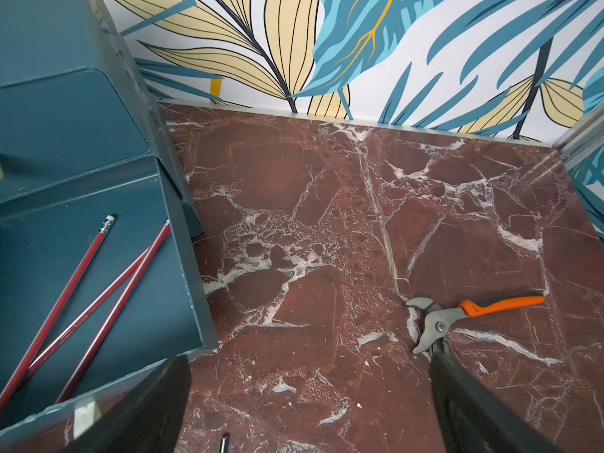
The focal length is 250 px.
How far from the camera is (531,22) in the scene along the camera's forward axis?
0.34 metres

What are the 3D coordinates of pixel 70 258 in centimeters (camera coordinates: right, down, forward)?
(-22.9, 3.0, 25.8)

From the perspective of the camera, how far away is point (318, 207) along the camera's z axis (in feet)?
1.27

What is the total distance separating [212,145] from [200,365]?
0.31 metres

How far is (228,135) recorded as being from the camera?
446mm

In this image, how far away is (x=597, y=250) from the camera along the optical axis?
370 mm

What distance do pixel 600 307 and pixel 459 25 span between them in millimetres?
409

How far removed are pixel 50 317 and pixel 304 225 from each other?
278 millimetres

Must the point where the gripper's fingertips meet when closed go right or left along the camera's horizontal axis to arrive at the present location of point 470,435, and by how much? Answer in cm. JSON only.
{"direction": "right", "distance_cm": 4.7}

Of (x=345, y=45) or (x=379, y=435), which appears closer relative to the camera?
(x=379, y=435)

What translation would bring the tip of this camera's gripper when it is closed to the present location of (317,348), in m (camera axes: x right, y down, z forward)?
(0.015, 0.085, 0.207)

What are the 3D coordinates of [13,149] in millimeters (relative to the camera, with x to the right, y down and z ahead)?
(-199, -49, 179)

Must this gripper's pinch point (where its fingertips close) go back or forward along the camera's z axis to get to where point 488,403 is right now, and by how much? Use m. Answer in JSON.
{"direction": "back", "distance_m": 0.027}

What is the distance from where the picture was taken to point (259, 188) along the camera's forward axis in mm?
399

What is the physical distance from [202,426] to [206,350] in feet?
0.40

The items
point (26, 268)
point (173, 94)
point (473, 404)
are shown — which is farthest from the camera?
point (173, 94)

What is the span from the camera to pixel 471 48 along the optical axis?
0.38 m

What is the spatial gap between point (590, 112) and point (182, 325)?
69.9cm

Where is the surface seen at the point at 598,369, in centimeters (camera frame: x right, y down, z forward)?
(35.8, 16.1, 30.0)

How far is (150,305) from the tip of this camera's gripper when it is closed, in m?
0.21

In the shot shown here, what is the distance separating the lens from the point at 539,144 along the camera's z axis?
47.7 cm

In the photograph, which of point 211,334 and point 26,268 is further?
point 26,268

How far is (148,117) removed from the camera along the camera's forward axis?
0.860 feet

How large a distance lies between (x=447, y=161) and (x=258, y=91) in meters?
0.36

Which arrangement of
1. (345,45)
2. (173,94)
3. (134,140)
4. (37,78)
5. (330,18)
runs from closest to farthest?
(37,78) → (134,140) → (330,18) → (345,45) → (173,94)

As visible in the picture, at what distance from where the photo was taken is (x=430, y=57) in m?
0.39

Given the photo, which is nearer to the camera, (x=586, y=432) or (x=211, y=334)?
(x=211, y=334)
